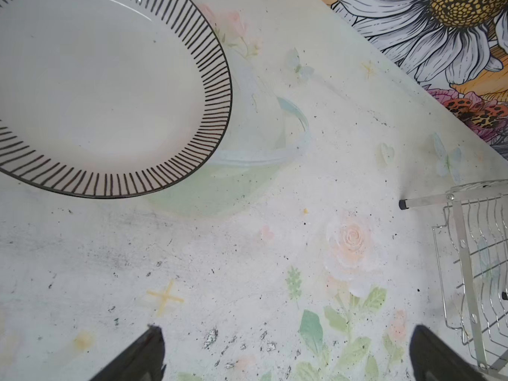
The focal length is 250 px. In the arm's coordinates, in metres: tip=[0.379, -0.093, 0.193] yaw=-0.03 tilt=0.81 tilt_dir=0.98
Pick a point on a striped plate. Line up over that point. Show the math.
Striped plate: pixel (88, 93)
Where the gripper would land: (196, 287)
Error right in the picture ≈ -0.104 m
Error up in the picture ≈ 0.162 m
Picture right, in the arm's axes = (cos(yaw), sin(yaw)) = (cos(-0.03), sin(-0.03)) = (1.000, -0.030)
Picture up, in the arm's axes = (-sin(yaw), cos(yaw)) = (0.030, 1.000)
Move = error right × picture right + error up × picture up = -0.104 × (1.000, -0.030) + 0.162 × (0.030, 1.000) = (-0.099, 0.165) m
New position = tip + move = (0.379, -0.093) + (-0.099, 0.165) = (0.280, 0.072) m
Length of the move = √((-0.099)² + 0.165²) = 0.192 m
Lined up before moving (within 0.02 m)? 0.192 ≥ 0.02, so no
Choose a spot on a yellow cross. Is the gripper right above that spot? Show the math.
Yellow cross: pixel (165, 295)
Where the gripper would land: (196, 287)
Error right in the picture ≈ -0.027 m
Error up in the picture ≈ -0.005 m
Picture right, in the arm's axes = (cos(yaw), sin(yaw)) = (cos(-0.03), sin(-0.03)) = (1.000, -0.030)
Picture up, in the arm's axes = (-sin(yaw), cos(yaw)) = (0.030, 1.000)
Move = error right × picture right + error up × picture up = -0.027 × (1.000, -0.030) + (-0.005) × (0.030, 1.000) = (-0.027, -0.004) m
New position = tip + move = (0.379, -0.093) + (-0.027, -0.004) = (0.352, -0.097) m
Length of the move = √((-0.027)² + (-0.004)²) = 0.027 m
Lined up (within 0.02 m)? 0.027 ≥ 0.02, so no
